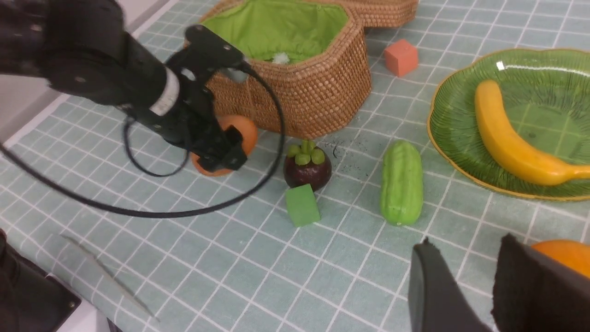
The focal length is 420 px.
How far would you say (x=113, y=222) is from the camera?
0.622 meters

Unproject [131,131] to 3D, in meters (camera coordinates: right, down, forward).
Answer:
(-0.312, -0.077, 0.758)

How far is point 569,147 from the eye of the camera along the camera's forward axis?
20.05 inches

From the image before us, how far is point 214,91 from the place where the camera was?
0.655m

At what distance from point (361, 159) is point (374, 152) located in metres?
0.020

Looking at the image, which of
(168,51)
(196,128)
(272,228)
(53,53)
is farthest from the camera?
(168,51)

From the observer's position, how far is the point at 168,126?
1.336 feet

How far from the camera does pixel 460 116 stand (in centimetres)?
57.9

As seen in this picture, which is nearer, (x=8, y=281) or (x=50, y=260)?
(x=8, y=281)

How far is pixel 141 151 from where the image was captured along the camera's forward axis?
27.99 inches

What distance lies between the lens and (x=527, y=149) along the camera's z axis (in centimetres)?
47.1

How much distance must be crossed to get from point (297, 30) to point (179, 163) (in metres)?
0.294

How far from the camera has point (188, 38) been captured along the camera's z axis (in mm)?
442

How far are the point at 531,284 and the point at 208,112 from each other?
0.379m

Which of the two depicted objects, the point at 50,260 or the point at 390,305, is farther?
the point at 50,260

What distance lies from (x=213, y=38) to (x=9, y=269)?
1.131 feet

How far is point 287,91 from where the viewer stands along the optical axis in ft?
1.809

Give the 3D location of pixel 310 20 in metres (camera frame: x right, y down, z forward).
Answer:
(0.010, -0.242, 0.664)

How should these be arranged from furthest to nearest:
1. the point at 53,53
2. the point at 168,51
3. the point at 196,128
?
the point at 168,51 → the point at 196,128 → the point at 53,53

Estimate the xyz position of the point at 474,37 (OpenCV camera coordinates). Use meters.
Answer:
(0.278, -0.222, 0.684)

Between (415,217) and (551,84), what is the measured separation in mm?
278

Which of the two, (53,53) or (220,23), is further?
(220,23)

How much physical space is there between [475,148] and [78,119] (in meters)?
0.728
